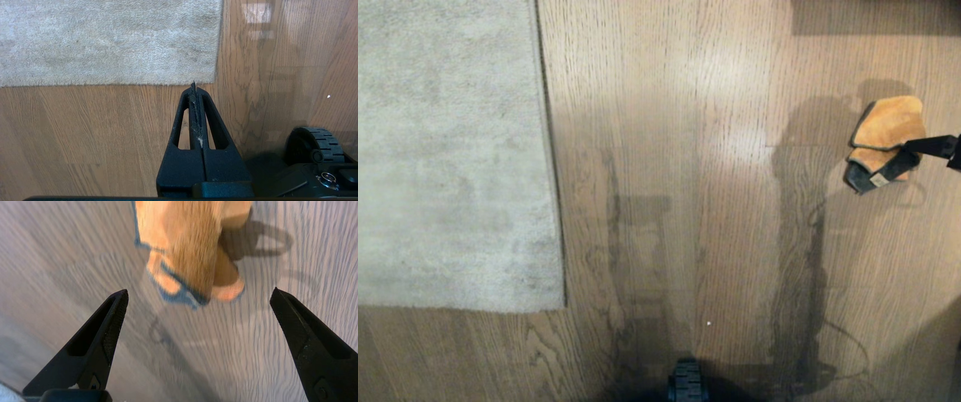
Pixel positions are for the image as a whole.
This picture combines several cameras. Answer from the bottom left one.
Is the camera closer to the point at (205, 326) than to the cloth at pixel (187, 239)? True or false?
False.

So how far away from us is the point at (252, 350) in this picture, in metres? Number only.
0.307

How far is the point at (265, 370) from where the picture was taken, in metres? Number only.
0.336

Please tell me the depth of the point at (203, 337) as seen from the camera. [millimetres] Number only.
302

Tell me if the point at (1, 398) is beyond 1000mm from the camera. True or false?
False.

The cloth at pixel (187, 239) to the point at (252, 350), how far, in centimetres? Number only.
23.9

